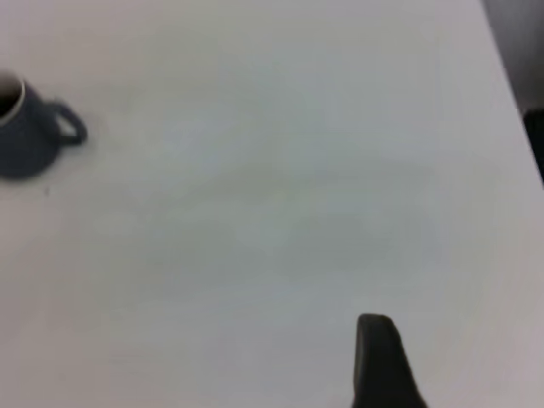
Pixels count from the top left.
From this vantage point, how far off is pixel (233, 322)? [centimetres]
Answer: 48.1 centimetres.
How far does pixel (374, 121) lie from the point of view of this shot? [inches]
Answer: 23.1 inches.
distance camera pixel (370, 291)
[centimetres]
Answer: 49.2 centimetres.
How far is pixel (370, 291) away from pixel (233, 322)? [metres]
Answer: 0.133 metres.
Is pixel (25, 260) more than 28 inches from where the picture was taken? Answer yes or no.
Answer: No.
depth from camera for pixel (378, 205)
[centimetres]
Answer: 53.5 centimetres.
